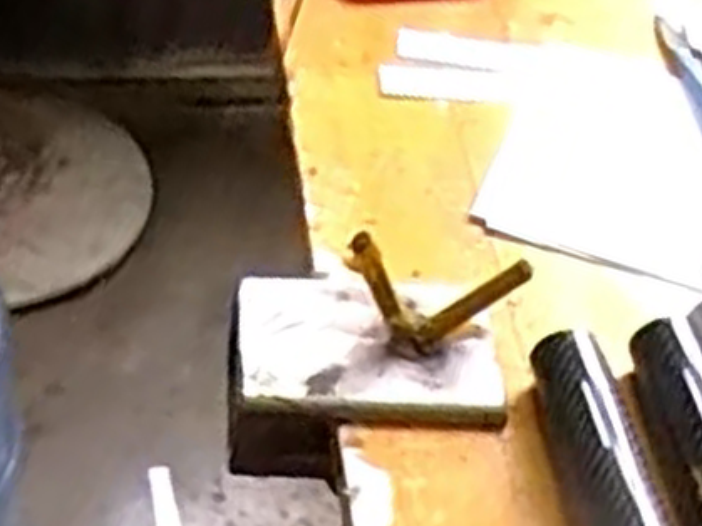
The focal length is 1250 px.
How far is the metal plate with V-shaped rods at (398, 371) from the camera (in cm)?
39.1
